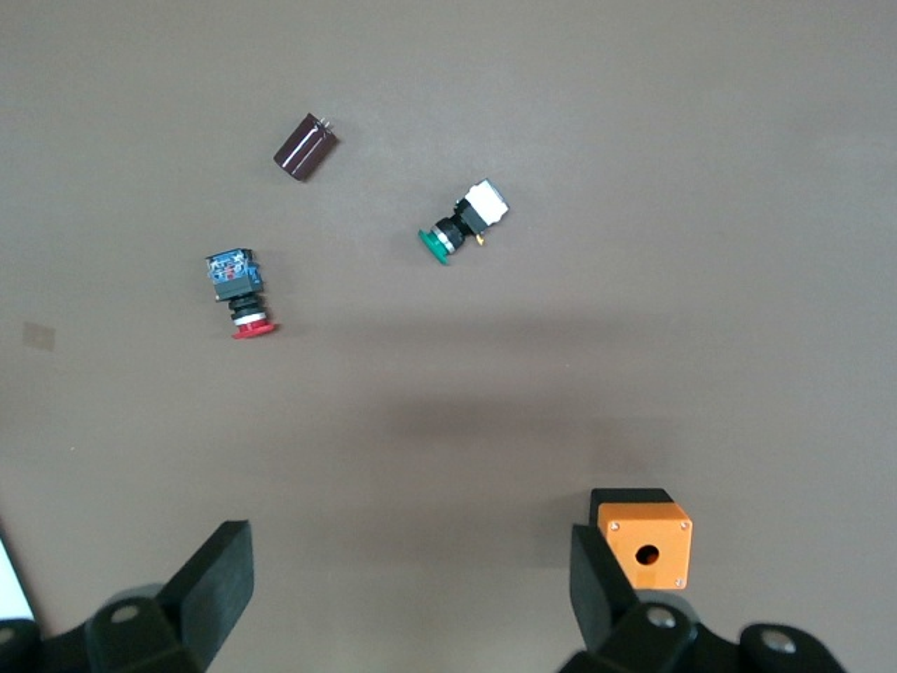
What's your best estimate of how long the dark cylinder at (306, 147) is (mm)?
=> 54
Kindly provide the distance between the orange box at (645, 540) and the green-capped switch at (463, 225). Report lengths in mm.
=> 332
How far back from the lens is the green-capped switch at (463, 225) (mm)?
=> 480
